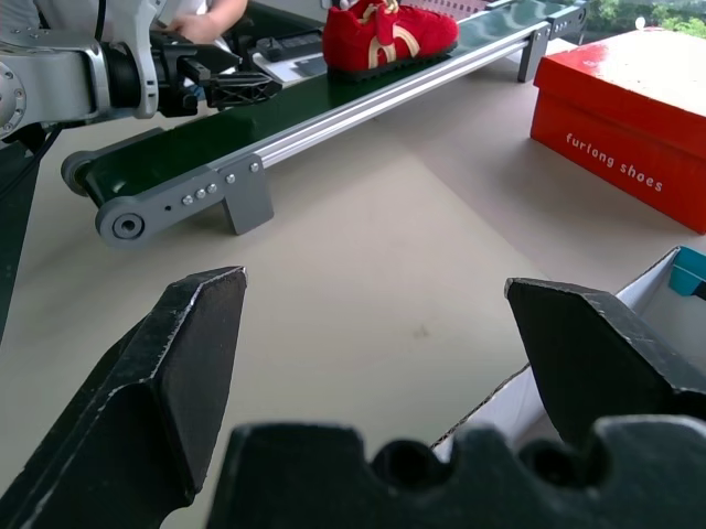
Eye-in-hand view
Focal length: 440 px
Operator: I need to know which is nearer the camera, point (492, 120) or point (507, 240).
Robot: Point (507, 240).
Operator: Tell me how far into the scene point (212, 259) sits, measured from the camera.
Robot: 369 millimeters.
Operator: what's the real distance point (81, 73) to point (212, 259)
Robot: 161 millimeters.
